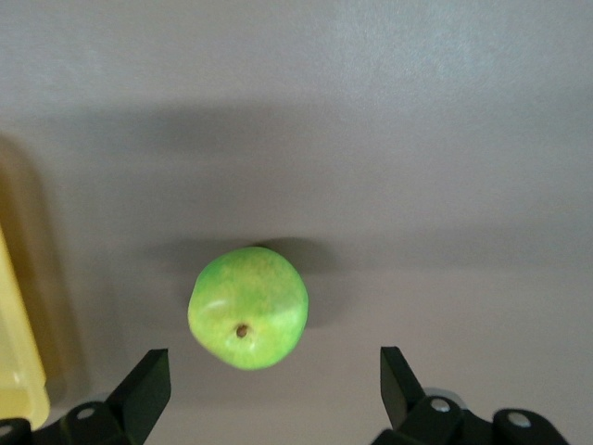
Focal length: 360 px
Can you tell whether the apple at (247, 310) is broader than 140 millimeters?
no
Give me the range from the camera to the apple at (247, 310). I need it in mm.
218
